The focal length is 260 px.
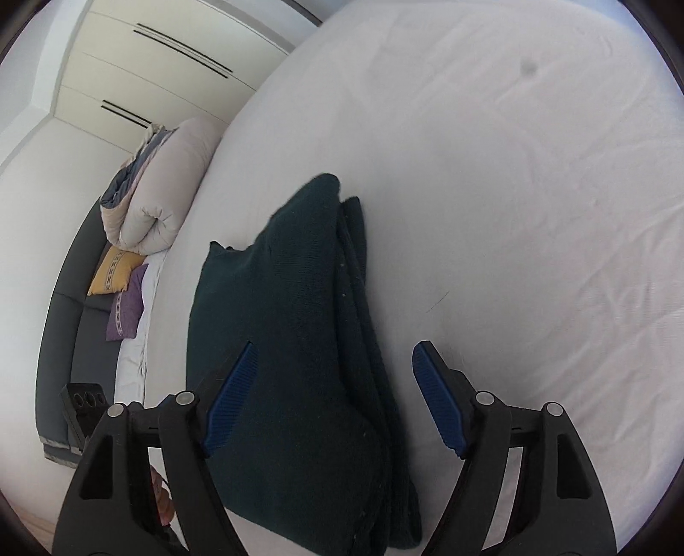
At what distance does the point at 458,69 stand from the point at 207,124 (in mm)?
1516

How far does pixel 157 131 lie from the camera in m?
1.105

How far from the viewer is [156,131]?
1103 mm

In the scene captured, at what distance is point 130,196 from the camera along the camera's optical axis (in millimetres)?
1009

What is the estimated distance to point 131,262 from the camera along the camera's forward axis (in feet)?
4.136

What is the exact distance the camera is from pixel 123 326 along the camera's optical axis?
113.9cm

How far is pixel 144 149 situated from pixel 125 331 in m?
1.019

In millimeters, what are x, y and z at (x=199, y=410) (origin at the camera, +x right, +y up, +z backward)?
(-40, -39, -65)

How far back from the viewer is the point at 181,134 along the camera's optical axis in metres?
1.070

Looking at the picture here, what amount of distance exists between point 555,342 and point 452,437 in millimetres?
59

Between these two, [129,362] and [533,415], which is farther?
[129,362]

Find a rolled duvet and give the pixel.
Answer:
[162, 192]

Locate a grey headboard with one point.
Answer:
(64, 321)

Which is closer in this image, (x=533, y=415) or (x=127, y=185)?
(x=533, y=415)

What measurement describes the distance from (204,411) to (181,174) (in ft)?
4.373

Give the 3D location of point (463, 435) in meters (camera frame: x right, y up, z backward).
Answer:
(0.036, -0.043, -0.059)

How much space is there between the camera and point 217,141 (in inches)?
48.77

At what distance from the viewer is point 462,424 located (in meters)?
0.061
